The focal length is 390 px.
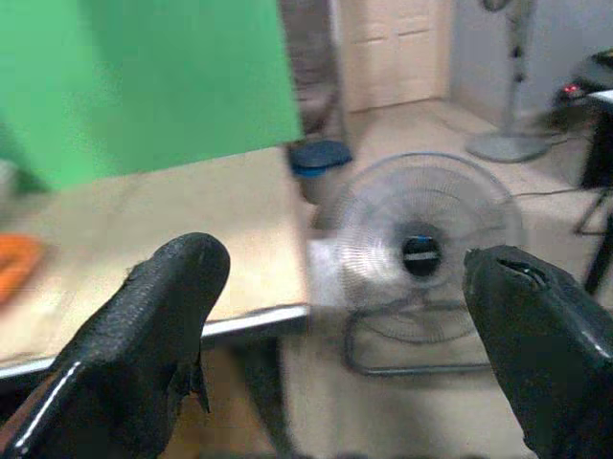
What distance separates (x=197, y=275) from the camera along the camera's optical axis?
0.278ft

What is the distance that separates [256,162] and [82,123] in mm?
239

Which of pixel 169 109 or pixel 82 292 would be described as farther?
pixel 169 109

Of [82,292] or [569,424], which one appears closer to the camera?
[569,424]

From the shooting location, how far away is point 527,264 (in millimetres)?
80

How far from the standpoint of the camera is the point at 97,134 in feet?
1.766

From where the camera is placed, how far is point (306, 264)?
1.140ft

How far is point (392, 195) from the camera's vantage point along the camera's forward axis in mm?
895

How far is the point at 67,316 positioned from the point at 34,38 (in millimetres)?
360

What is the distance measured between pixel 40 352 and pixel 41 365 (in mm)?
15

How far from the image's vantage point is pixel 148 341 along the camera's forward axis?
0.064m

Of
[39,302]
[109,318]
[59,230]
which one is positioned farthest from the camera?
[59,230]

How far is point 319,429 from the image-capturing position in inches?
35.32

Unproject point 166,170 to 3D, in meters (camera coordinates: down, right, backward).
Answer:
(-0.084, -0.204, -0.559)

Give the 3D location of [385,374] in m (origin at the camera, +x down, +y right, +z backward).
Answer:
(0.365, 0.191, -0.987)

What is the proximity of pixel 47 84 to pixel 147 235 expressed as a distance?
262 mm

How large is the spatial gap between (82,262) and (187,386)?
1.239 feet

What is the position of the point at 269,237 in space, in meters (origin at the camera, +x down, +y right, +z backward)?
(0.008, -0.038, -0.380)

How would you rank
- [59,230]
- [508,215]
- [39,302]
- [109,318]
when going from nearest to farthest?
[109,318] → [39,302] → [59,230] → [508,215]

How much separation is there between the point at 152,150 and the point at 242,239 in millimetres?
262

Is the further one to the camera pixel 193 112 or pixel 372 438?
pixel 372 438

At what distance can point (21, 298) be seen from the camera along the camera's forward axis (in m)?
0.358

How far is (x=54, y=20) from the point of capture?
466mm
